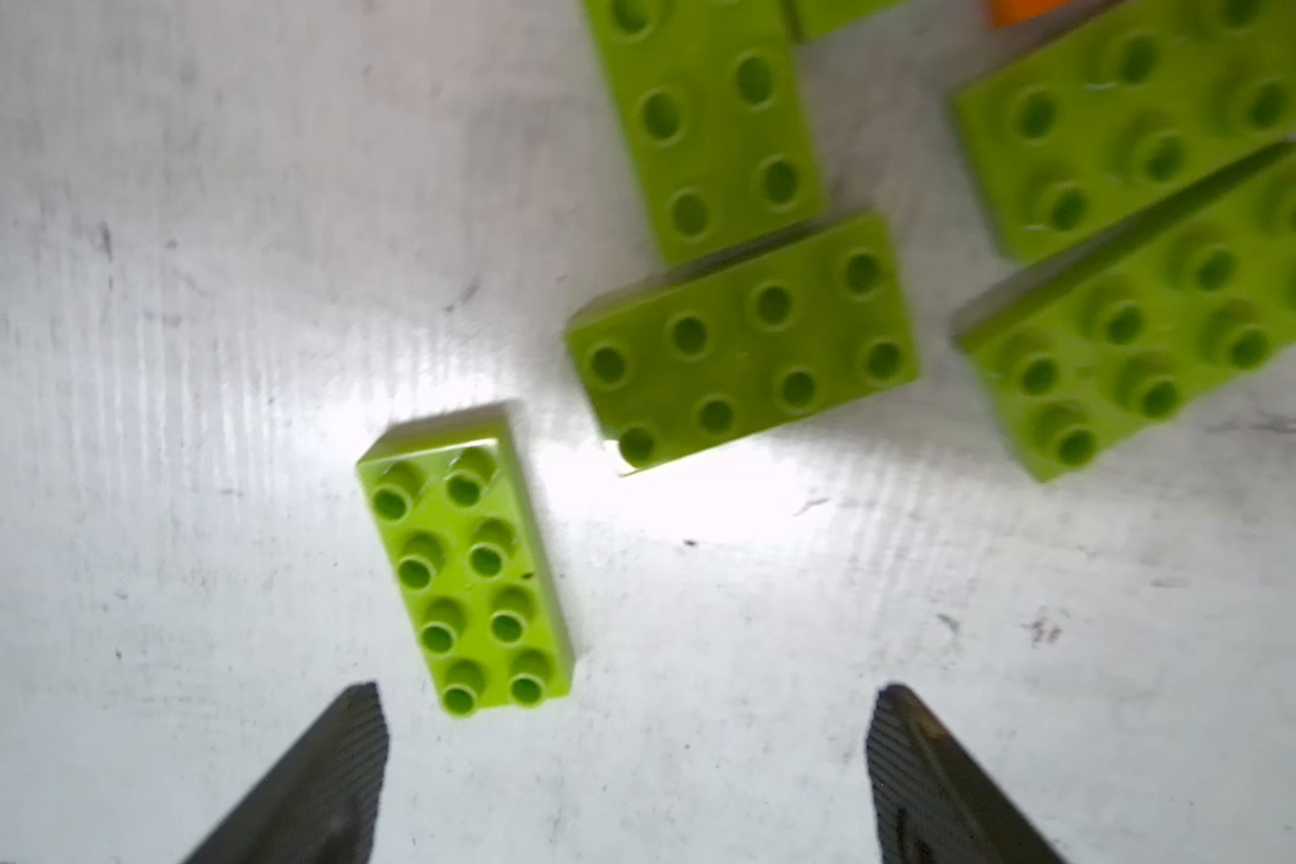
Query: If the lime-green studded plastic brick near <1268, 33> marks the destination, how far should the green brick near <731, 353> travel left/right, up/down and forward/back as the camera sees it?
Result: right: 86 mm, up: 49 mm, back: 15 mm
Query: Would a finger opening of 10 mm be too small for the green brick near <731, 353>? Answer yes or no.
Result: yes
